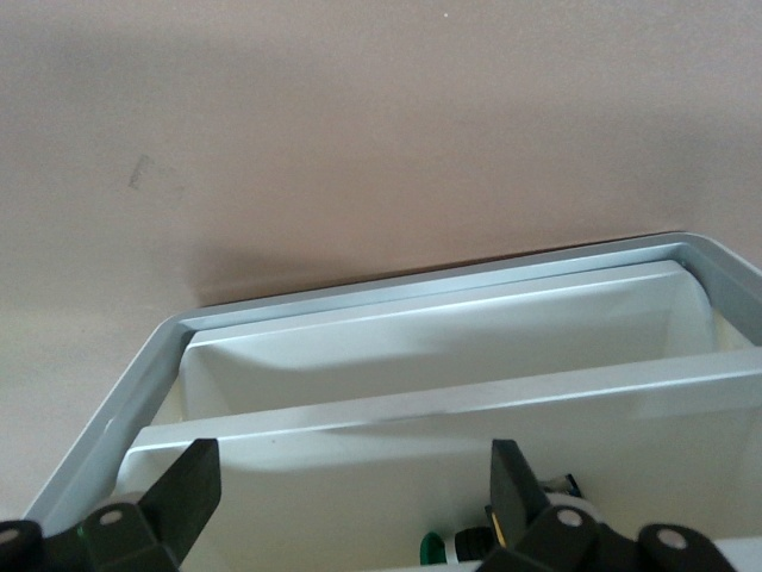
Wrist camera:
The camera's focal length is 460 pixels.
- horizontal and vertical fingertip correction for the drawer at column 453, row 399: 0.036 meters right, 0.021 meters up
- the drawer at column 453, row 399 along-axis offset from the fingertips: 0.009 meters
